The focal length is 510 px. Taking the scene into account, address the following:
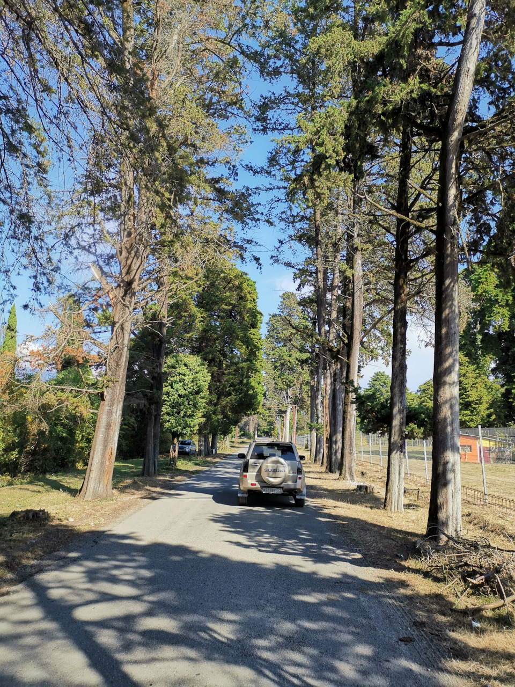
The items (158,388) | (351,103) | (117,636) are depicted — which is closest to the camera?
(117,636)

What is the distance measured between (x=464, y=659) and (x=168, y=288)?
13.3 m

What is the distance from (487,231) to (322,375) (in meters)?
28.5

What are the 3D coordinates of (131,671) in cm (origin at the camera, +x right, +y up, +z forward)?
(-92, -238, 371)

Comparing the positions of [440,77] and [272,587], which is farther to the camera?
[440,77]

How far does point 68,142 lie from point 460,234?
19.8 ft

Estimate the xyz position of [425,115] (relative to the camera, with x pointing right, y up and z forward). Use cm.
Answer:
(314, 425, 952)

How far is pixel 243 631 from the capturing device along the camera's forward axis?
15.0 ft

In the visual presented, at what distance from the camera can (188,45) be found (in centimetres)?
1512

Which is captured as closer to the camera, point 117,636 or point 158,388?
point 117,636

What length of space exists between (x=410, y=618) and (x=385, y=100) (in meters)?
8.13

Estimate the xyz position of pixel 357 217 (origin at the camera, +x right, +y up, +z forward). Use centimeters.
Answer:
(283, 355, 1441)

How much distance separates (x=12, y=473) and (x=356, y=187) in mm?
19746

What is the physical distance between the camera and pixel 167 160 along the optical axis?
984 centimetres

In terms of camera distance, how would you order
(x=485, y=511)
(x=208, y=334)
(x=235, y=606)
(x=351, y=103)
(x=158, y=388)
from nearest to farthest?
(x=235, y=606)
(x=351, y=103)
(x=485, y=511)
(x=158, y=388)
(x=208, y=334)

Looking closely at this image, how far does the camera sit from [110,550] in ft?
25.0

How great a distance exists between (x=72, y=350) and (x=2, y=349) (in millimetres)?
12847

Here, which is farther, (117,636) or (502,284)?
(502,284)

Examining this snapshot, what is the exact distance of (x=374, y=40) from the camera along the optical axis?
33.8 feet

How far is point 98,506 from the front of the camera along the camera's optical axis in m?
12.2

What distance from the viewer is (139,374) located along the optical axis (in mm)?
24547

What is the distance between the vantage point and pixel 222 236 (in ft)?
51.1

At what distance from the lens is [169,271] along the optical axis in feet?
49.6
